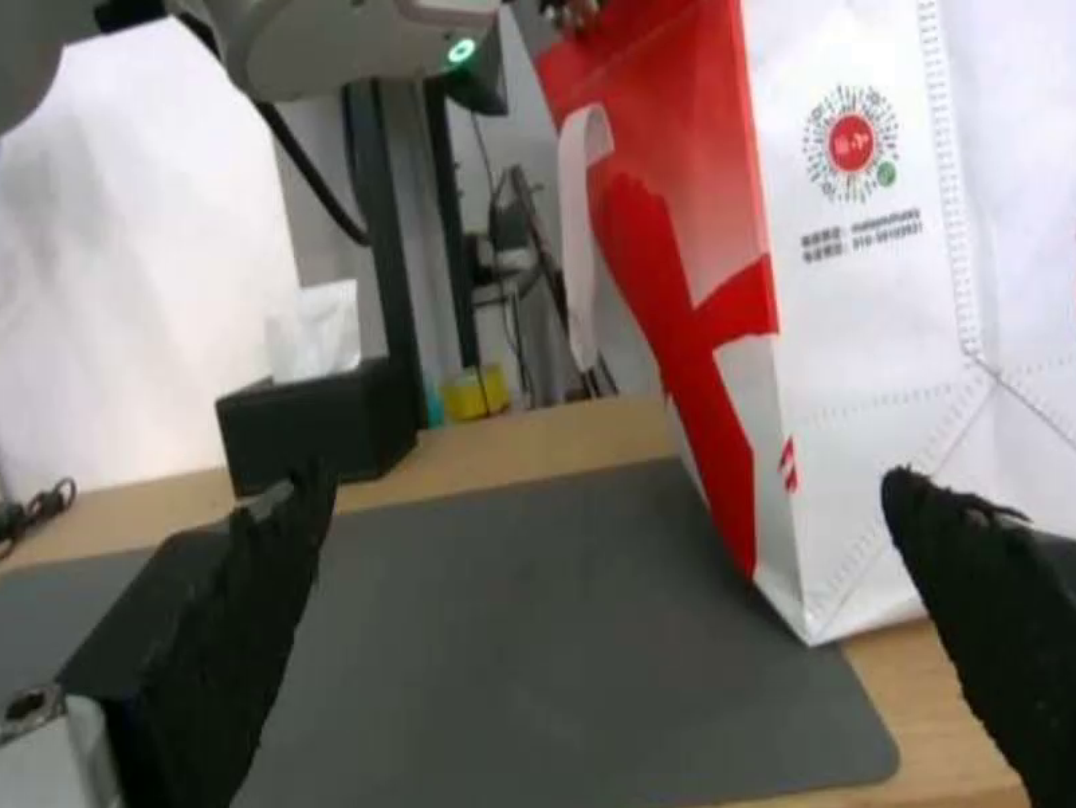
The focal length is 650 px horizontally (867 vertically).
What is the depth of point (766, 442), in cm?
35.1
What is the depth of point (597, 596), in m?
0.46
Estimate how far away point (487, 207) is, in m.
2.90
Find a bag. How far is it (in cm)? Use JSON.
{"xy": [894, 223], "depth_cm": 32.1}
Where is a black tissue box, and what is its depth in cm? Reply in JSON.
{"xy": [352, 420], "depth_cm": 76.3}
